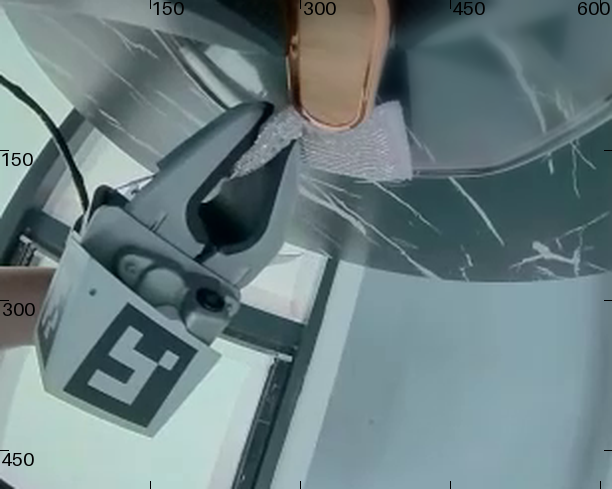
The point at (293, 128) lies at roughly 15.9 cm from the camera.
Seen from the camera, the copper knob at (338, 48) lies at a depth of 9.6 cm.
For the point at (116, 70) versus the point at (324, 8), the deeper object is the point at (116, 70).
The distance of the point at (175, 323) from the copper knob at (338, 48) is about 15.3 cm.
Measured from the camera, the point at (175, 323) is 15.6 cm away.
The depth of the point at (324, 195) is 34.9 cm.
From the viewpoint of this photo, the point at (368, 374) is 53.3 cm away.
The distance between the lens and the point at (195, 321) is 16.2 cm.
